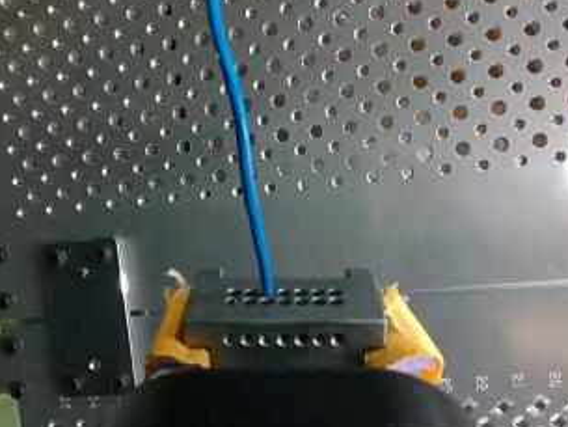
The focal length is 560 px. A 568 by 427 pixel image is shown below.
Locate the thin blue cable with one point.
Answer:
(244, 159)

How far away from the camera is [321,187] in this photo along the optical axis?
1.078 ft

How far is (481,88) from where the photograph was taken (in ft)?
1.034

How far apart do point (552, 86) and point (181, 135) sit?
0.211m

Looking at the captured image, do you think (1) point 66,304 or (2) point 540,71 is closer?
(2) point 540,71

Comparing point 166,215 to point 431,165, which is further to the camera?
point 166,215

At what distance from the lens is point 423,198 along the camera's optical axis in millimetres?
322

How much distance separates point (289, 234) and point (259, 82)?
9.0cm

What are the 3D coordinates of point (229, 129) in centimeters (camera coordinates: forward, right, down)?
(33.2, -3.2, -4.9)

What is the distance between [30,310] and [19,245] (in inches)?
1.68

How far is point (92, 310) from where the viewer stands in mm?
349

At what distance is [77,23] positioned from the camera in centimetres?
34.0

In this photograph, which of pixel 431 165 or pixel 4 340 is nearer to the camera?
pixel 431 165

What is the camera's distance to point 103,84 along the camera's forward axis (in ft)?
1.116

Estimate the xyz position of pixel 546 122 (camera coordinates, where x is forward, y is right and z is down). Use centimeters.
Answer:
(31.0, 14.2, -4.9)

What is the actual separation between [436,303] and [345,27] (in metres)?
0.165

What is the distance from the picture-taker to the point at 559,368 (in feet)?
1.046

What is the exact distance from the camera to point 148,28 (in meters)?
0.334
